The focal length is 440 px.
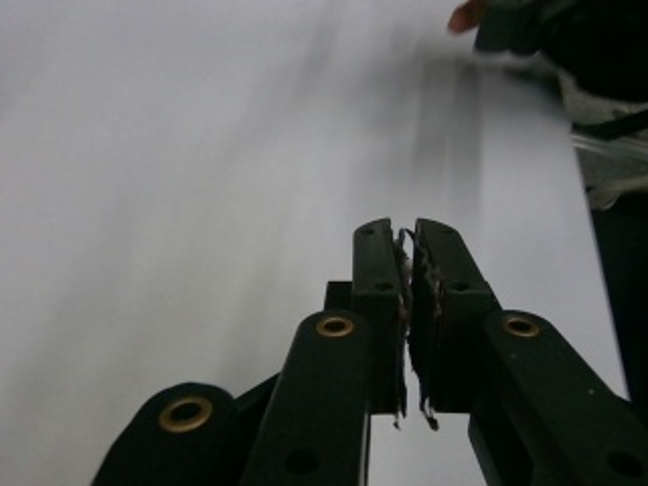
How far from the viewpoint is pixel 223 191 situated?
0.721 feet

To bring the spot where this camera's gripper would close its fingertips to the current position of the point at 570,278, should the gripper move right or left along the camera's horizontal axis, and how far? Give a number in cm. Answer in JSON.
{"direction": "right", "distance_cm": 10.7}

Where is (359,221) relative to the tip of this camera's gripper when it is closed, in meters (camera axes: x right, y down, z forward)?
(-0.001, -0.018, 0.107)

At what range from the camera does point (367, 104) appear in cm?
26.6

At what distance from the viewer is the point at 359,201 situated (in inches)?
8.89

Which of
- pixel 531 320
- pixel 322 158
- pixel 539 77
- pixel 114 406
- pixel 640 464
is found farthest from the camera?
pixel 539 77

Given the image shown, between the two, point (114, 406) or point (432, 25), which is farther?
point (432, 25)

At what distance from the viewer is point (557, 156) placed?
0.261 metres

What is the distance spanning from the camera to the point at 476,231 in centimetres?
22.3

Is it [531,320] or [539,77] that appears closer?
[531,320]

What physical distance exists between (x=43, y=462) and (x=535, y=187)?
257 millimetres

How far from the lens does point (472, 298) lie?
77 mm

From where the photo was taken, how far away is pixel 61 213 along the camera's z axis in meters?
0.203

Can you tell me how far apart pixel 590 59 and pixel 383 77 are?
0.130 m

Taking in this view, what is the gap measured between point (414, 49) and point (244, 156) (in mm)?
154

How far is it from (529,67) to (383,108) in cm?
13.0

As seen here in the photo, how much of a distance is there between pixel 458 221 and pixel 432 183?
27mm

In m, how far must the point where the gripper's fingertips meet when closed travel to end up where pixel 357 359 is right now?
0.050

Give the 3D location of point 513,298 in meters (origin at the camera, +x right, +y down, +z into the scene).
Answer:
(0.091, 0.027, 0.205)

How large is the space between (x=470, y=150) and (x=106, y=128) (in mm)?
199

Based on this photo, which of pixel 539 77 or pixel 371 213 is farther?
pixel 539 77

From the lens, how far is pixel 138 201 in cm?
21.1

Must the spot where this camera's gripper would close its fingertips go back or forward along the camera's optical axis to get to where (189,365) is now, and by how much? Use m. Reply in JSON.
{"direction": "forward", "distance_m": 0.061}

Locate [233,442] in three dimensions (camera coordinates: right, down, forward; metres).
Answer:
(-0.012, 0.026, 0.058)

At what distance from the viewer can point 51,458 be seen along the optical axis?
0.502 feet

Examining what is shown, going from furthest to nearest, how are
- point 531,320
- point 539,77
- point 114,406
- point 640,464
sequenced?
point 539,77 → point 114,406 → point 531,320 → point 640,464

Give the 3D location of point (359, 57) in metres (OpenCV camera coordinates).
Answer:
(0.024, -0.122, 0.289)
